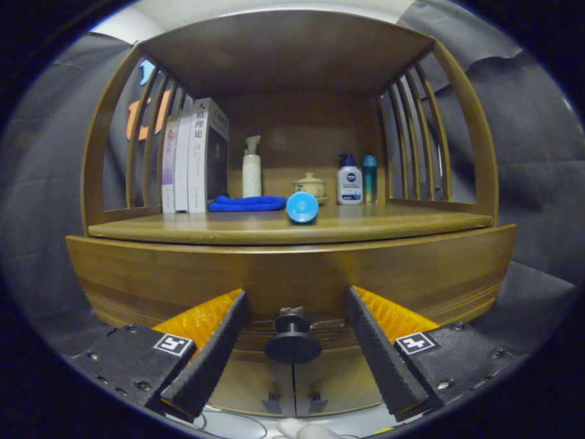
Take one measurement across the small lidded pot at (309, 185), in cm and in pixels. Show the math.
Physical size ≈ 7.3 cm
Edges: (299, 179), (327, 195)
Apparent size = √((327 - 299)² + (195 - 179)²) = 32 px
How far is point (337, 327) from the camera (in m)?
0.152
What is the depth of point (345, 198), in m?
0.480
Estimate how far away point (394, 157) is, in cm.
45.4
